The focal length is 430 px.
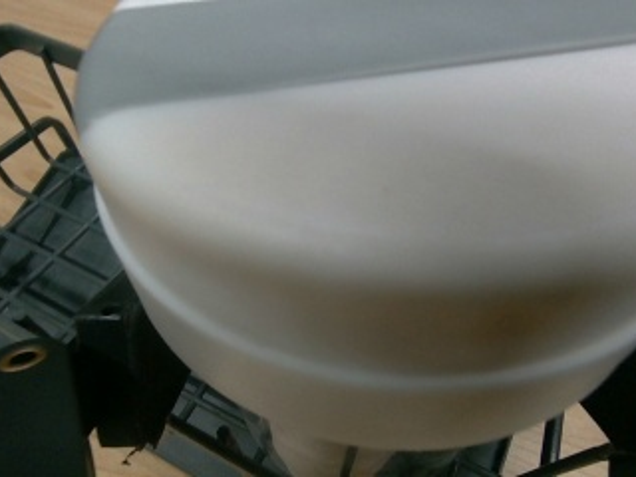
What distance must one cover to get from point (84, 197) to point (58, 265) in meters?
0.033

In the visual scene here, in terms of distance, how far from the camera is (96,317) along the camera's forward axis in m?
0.066

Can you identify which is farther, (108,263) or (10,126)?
(10,126)

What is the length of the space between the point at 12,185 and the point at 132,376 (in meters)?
0.165

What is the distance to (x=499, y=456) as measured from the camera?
0.146m

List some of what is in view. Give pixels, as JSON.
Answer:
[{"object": "white bowl", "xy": [398, 217]}]

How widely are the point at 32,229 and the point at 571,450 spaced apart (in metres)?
0.252

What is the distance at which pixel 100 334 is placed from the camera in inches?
2.64

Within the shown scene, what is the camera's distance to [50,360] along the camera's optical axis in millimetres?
62

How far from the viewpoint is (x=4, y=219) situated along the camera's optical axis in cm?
23.1

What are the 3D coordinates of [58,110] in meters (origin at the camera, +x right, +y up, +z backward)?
(-0.177, 0.088, -0.294)

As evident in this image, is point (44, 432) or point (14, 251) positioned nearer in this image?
point (44, 432)

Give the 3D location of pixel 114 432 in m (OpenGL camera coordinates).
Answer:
(-0.034, -0.032, -0.072)

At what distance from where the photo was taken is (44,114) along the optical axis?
290 millimetres

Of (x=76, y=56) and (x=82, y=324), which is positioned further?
(x=76, y=56)

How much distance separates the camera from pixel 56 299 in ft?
0.599

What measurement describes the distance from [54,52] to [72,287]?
95mm

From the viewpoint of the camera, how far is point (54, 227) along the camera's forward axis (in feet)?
0.641
